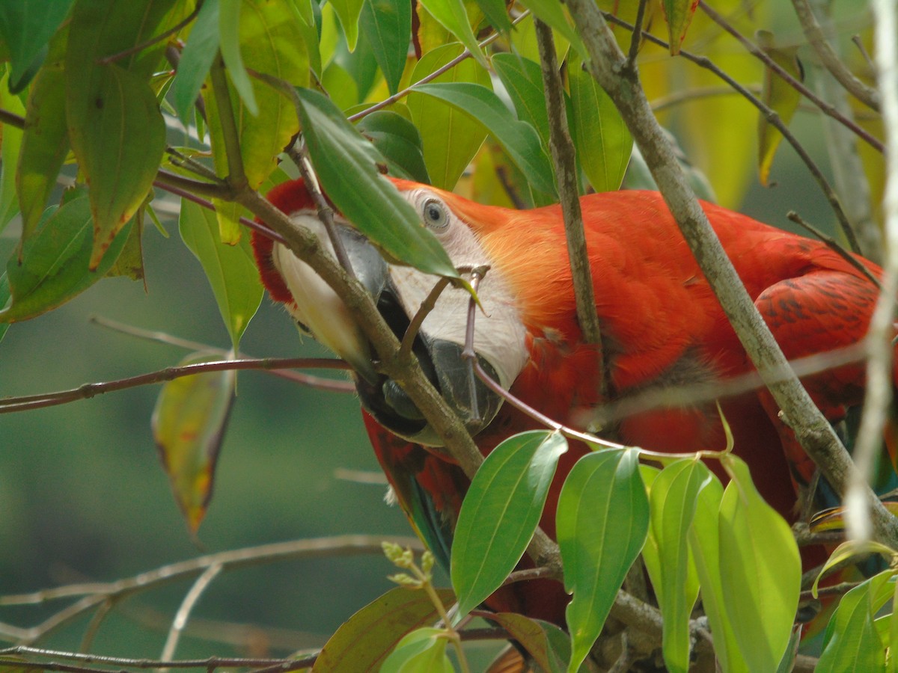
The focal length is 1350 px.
[request] Please work out how wide the brown branch at pixel (569, 188) is. Measure in millimeters.
[reply] 8 mm
